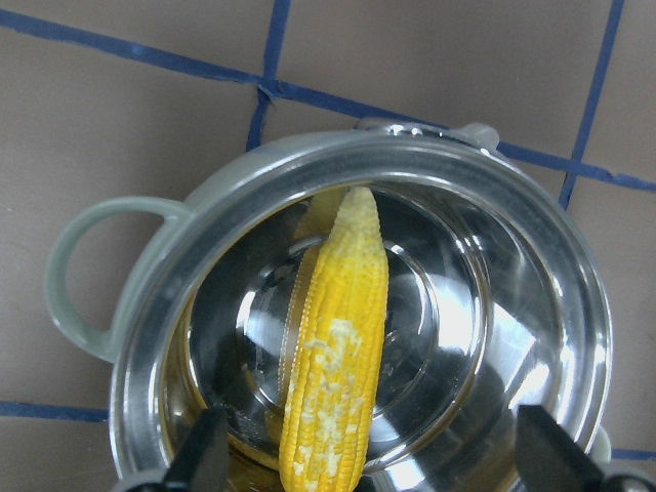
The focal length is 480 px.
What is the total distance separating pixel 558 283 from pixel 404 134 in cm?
11.5

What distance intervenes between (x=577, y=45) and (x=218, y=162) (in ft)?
0.902

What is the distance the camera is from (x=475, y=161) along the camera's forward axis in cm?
20.6

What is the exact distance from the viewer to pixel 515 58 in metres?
0.341

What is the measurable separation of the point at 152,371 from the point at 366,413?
0.405 feet

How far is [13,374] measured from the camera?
305mm

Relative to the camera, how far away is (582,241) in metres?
0.227

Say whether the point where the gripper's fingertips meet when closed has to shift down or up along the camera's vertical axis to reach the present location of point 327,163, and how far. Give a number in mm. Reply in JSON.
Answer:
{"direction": "up", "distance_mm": 91}

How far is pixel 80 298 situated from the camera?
305mm

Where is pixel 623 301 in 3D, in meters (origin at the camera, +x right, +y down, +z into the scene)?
(0.250, 0.046, 0.405)

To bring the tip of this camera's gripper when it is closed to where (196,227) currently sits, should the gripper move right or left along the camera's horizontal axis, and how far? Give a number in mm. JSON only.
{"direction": "left", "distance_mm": 64}

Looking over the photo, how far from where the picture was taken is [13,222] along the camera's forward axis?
0.288m

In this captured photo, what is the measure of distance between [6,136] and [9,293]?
96 mm

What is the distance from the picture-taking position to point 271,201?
0.193m

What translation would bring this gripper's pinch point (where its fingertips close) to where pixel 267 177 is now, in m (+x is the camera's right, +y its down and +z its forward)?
(-0.037, -0.085, 0.025)

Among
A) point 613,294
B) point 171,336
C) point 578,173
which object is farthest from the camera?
point 613,294

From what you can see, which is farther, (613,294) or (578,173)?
(613,294)

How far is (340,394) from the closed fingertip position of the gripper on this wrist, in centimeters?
9.7

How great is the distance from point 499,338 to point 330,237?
0.126m

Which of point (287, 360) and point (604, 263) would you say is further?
point (604, 263)

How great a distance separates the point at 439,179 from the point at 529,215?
0.163 feet

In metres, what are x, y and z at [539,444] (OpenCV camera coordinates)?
(0.056, 0.053, 0.128)

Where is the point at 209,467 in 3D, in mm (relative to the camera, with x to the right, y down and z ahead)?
(-32, 58, 126)

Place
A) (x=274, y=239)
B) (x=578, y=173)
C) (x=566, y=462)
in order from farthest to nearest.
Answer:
(x=578, y=173) > (x=274, y=239) > (x=566, y=462)

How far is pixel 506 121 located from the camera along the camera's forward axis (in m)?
0.349

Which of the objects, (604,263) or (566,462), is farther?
(604,263)

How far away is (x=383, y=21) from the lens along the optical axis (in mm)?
315
